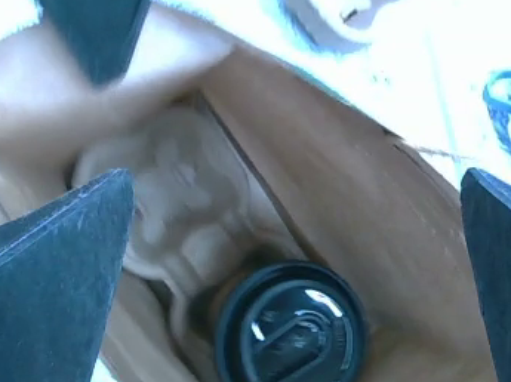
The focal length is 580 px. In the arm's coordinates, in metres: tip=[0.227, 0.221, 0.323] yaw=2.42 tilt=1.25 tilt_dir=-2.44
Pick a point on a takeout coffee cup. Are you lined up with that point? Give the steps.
Takeout coffee cup: pixel (286, 339)
Going straight down, the gripper lands at: (126, 269)
Gap right in the image ≈ 0.084 m
Gap up in the image ≈ -0.045 m
Image right, in the arm's axes = (cos(yaw), sin(yaw)) = (cos(2.42), sin(2.42)) = (-0.751, 0.661)
Image up, in the arm's axes = (-sin(yaw), cos(yaw)) = (-0.661, -0.751)
Move = gap right × image right + gap up × image up = 0.084 × (-0.751, 0.661) + (-0.045) × (-0.661, -0.751) = (-0.033, 0.089) m
Goal = tip + move = (0.227, 0.221) + (-0.033, 0.089) = (0.194, 0.310) m
Length of the move = √((-0.033)² + 0.089²) = 0.095 m
Lined up (within 0.02 m)? 0.095 ≥ 0.02, so no
